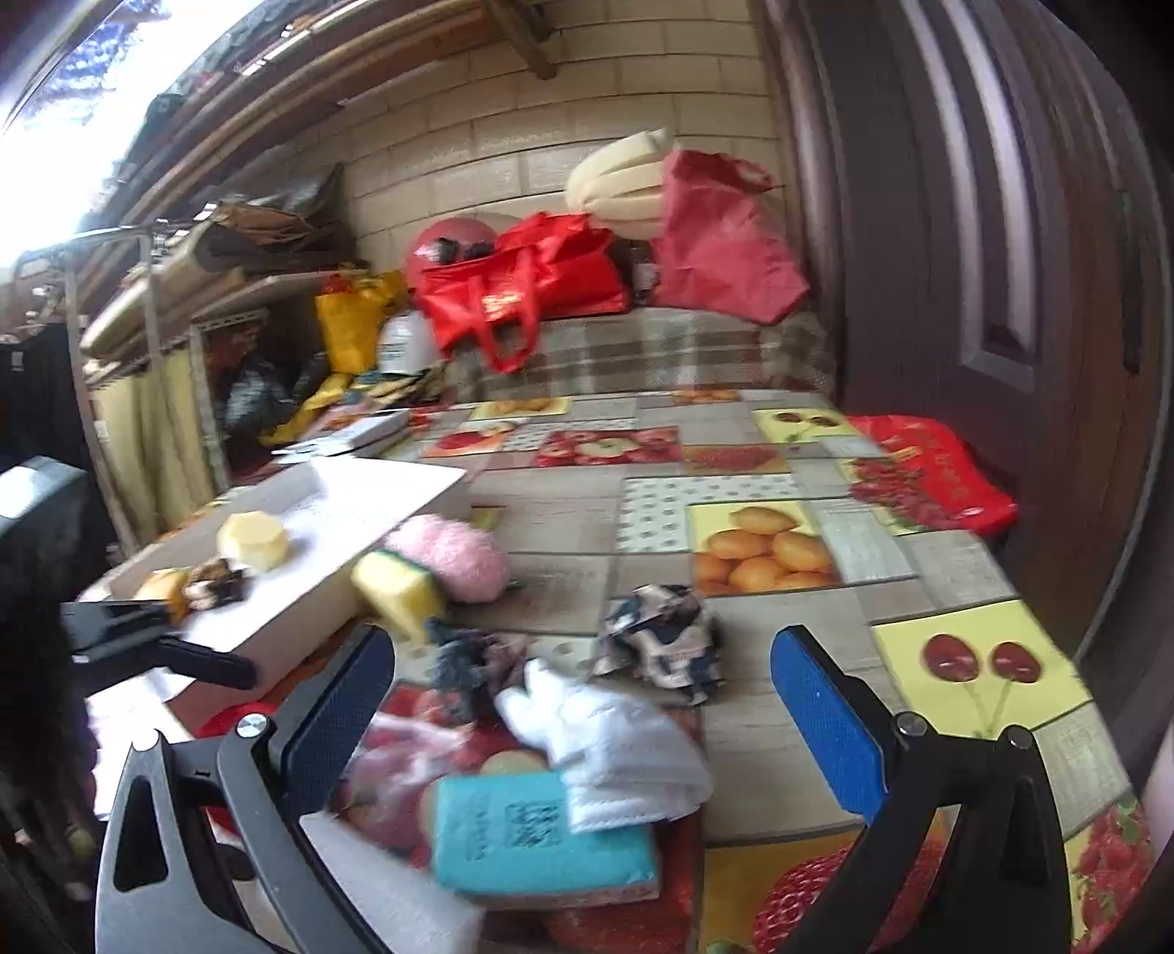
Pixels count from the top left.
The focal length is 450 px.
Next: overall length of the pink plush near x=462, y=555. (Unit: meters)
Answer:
approx. 0.073m
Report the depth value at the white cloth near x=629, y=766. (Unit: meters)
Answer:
approx. 0.114m
